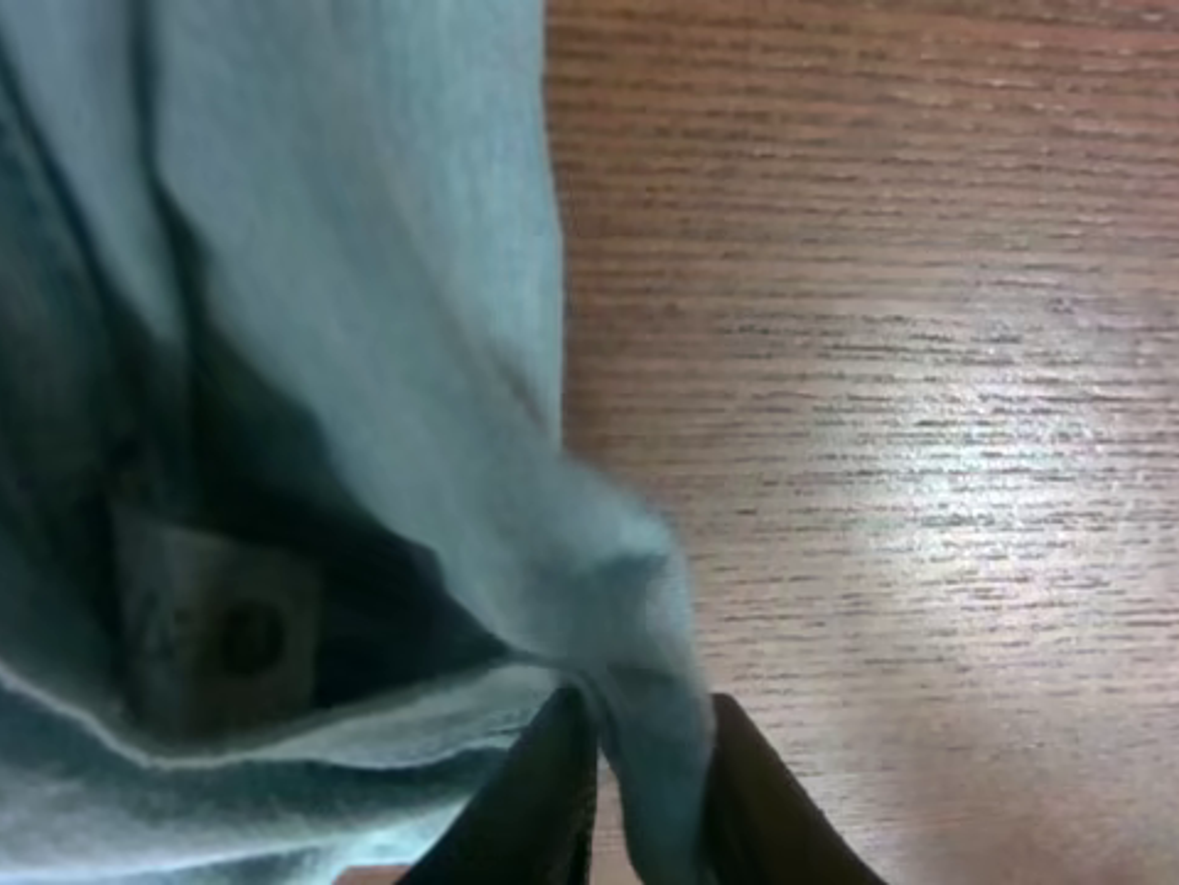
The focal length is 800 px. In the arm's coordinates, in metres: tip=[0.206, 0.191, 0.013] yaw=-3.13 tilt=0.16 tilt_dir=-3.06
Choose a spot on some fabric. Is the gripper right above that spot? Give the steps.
Fabric: at (212, 298)
Going straight down, the gripper lands at: (620, 653)
Offset right in the image ≈ -0.044 m
Offset up in the image ≈ 0.050 m
Image right, in the arm's axes = (cos(yaw), sin(yaw)) = (cos(-3.13), sin(-3.13)) = (-1.000, -0.012)
Image up, in the arm's axes = (-sin(yaw), cos(yaw)) = (0.012, -1.000)
Move = offset right × image right + offset up × image up = -0.044 × (-1.000, -0.012) + 0.050 × (0.012, -1.000) = (0.045, -0.049) m
Goal = tip + move = (0.206, 0.191) + (0.045, -0.049) = (0.251, 0.142) m
Distance to move = √(0.045² + (-0.049)²) = 0.067 m
Lined up (within 0.02 m)? 0.067 ≥ 0.02, so no
